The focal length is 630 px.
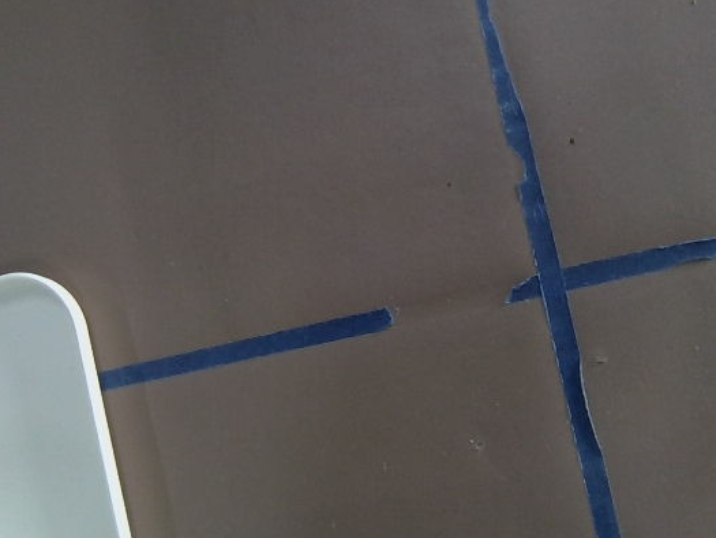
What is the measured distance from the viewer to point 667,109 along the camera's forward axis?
26.7 cm

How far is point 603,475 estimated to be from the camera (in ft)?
0.879

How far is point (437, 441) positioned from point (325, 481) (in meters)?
0.056

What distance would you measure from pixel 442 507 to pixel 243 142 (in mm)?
193

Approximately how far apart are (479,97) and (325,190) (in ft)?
0.264

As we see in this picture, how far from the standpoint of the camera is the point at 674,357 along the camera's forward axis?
0.865 ft

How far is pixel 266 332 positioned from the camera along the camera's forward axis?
29.9 cm

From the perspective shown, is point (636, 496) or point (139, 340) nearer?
point (636, 496)

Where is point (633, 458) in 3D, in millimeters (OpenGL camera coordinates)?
(117, -80, -266)

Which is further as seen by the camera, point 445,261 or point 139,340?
point 139,340

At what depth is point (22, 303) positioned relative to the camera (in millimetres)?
324

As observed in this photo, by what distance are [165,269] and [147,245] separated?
0.050 ft

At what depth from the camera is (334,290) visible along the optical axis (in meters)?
0.293

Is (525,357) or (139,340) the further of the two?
(139,340)

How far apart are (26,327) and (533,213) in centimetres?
25.7

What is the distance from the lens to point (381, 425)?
0.943ft

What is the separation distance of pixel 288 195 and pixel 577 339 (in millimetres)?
146

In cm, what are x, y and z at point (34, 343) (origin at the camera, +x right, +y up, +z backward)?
(-16.5, -3.8, -32.2)

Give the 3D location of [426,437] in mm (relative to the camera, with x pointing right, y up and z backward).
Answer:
(31, -76, -283)

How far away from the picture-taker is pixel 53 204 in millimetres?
323

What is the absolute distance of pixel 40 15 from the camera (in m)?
0.328
